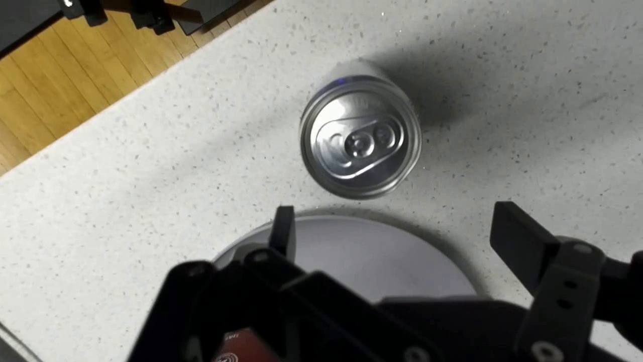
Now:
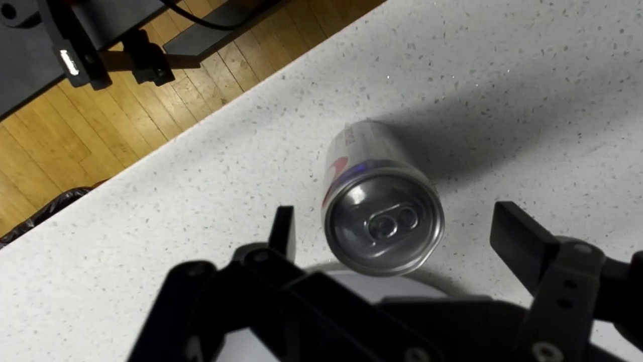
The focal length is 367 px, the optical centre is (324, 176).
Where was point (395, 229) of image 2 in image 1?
[371, 147]
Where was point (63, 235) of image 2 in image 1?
[54, 168]
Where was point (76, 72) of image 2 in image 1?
[70, 3]
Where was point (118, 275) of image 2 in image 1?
[108, 212]
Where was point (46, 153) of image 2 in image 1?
[56, 116]
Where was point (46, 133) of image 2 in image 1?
[55, 97]
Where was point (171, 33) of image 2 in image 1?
out of view
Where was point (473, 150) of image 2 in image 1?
[467, 96]
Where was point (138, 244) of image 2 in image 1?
[128, 180]
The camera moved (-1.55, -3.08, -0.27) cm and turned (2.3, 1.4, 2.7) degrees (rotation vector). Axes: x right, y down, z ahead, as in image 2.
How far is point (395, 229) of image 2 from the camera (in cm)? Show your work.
Match in image 1: (371, 147)
Lens distortion: small
With the camera's turn undone = (371, 147) rotated by (-2.3, -1.4, -2.7) degrees = (361, 160)
Disparity in y = 160 − 229 = -69 px
Pixels from centre = 160 − 176 = -16 px
Depth = (focal length × move down − pixels from centre × move ahead) ÷ disparity = (367 × (-3.08) − (-16) × (-0.27)) ÷ (-69) = (-1130.36 − 4.32) ÷ (-69) = -1134.68 ÷ (-69) = 16.4 cm
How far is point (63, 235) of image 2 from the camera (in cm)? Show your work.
Match in image 1: (54, 168)
Lens distortion: small
With the camera's turn undone = (54, 168) rotated by (-2.3, -1.4, -2.7) degrees = (40, 196)
Disparity in y = 196 − 235 = -39 px
Pixels from centre = 196 − 176 = 20 px
Depth = (focal length × move down − pixels from centre × move ahead) ÷ disparity = (367 × (-3.08) − 20 × (-0.27)) ÷ (-39) = (-1130.36 − (-5.4)) ÷ (-39) = -1124.96 ÷ (-39) = 28.8 cm
